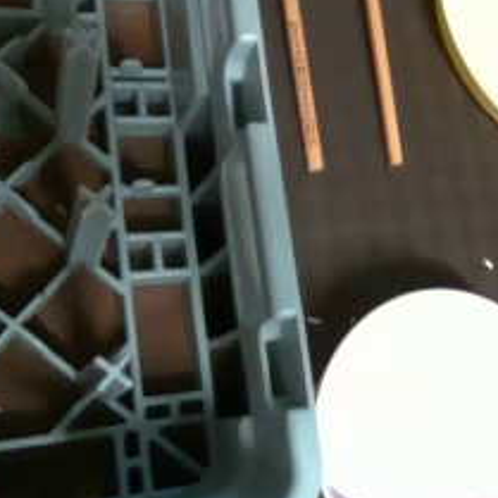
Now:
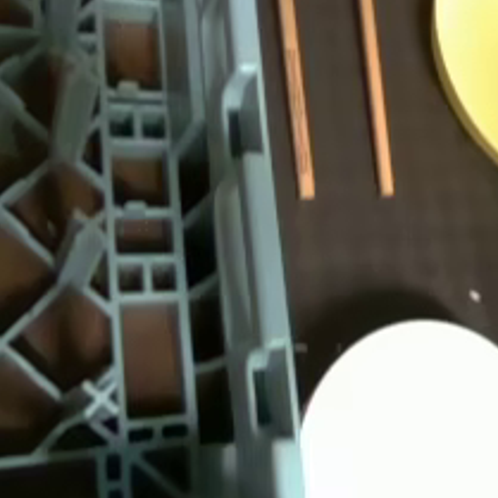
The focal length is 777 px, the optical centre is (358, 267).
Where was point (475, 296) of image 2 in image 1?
[489, 264]
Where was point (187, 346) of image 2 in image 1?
[200, 322]
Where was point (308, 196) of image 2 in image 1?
[317, 168]
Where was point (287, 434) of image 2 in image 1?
[301, 405]
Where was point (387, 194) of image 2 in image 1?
[396, 163]
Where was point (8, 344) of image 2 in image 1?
[22, 325]
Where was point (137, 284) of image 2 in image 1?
[147, 263]
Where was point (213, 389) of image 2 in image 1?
[228, 365]
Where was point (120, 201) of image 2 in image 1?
[127, 180]
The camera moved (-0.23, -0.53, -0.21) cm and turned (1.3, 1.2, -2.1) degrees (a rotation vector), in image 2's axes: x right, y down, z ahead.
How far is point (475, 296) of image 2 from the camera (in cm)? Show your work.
Same point in image 1: (489, 264)
Lens distortion: small
With the camera's turn undone = (489, 264) rotated by (-1.3, -1.2, 2.1) degrees = (472, 286)
Shift in y = 286 - 296 = -10 px
Pixels from centre = 286 - 267 = 19 px
Depth = (focal length × move down - pixels from centre × move ahead) / shift = (777 × (-0.53) - 19 × (-0.21)) / (-10) = (-411.81 - (-3.99)) / (-10) = -407.82 / (-10) = 40.8 cm
